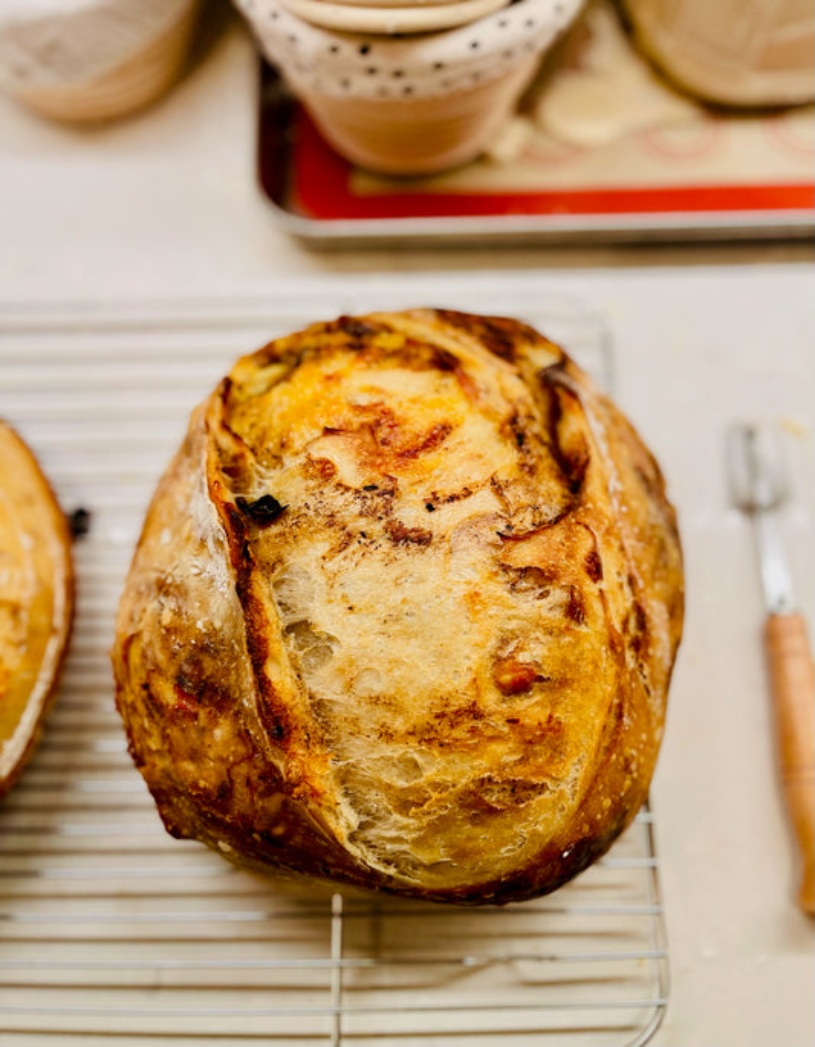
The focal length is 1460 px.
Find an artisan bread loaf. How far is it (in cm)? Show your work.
Location: (402, 613)
Endpoints: (357, 884), (453, 315)
Size in pixels = √((453 − 357)² + (884 − 315)²) = 577 px
Actual size ≈ 19.5 cm
Distance = focal length × actual size / size in pixels = 1460 × 19.5 / 577 = 49.3 cm
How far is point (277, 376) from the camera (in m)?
0.533
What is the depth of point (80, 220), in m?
0.690
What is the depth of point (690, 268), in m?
0.671
